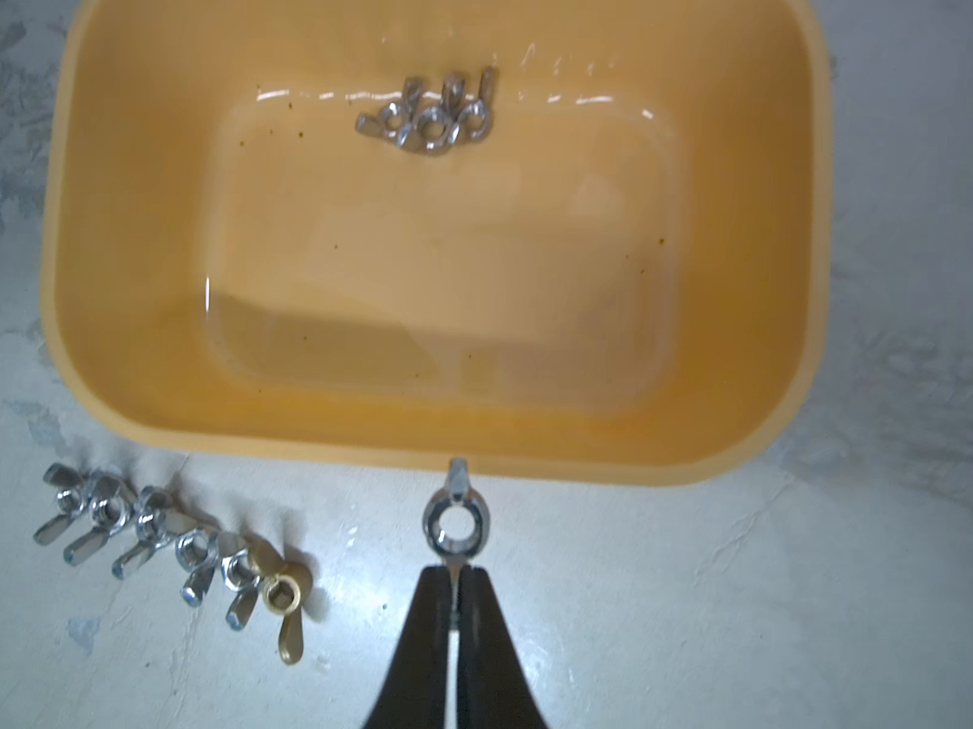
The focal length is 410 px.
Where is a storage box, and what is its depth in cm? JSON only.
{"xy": [118, 220], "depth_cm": 15.6}
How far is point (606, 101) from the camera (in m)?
0.19
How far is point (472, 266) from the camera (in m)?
0.19
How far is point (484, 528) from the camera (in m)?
0.09
